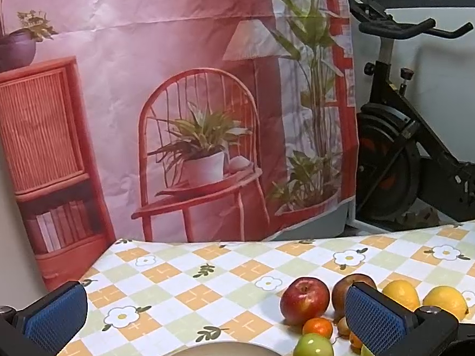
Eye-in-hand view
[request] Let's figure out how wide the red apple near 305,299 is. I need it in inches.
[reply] 2.8 in
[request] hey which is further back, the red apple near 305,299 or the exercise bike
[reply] the exercise bike
